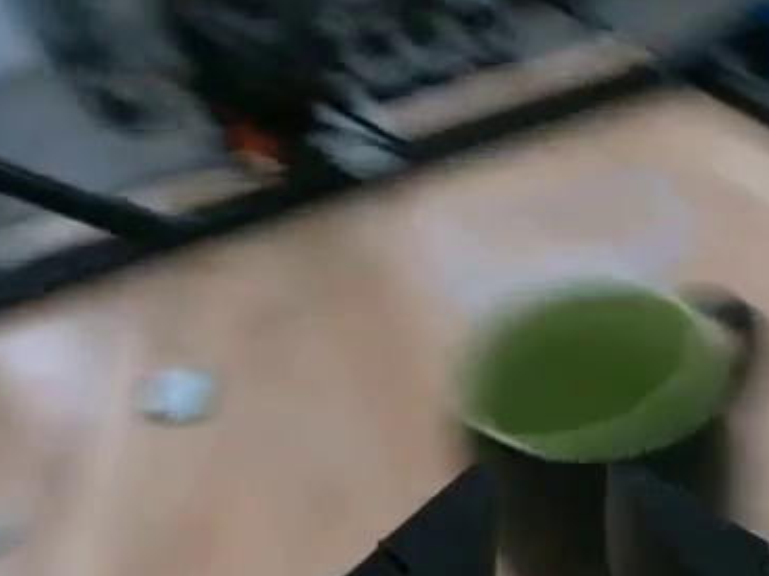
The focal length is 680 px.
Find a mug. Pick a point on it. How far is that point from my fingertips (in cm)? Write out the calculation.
Where the fingertips would meet: pixel (545, 490), depth: about 10.9 cm
Mug: pixel (607, 374), depth: about 24.7 cm
Forward = object depth - fingertip depth = 24.7 - 10.9 = 13.8 cm
Right of the fingertips: about 3.6 cm
Down from the fingertips: about -1.9 cm
Straight-line distance = sqrt(forward^2 + right^2 + down^2) = sqrt(13.8^2 + 3.6^2 + (-1.9)^2) = 14.4 cm
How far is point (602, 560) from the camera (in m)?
0.210
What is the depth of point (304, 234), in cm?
57.4
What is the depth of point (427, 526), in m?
0.081
